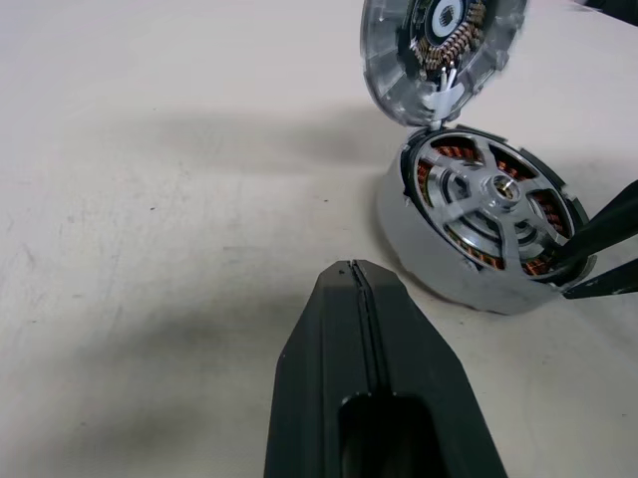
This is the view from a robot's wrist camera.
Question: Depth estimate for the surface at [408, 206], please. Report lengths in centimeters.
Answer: 15.8 cm

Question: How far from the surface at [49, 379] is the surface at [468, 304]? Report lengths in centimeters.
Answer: 15.2 cm

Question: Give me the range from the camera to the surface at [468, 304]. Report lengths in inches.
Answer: 6.3 in

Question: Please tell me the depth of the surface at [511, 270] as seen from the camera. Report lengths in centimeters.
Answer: 15.0 cm

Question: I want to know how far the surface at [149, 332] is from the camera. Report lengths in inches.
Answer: 5.4 in

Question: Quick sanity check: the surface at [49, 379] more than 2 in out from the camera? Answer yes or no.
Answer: Yes

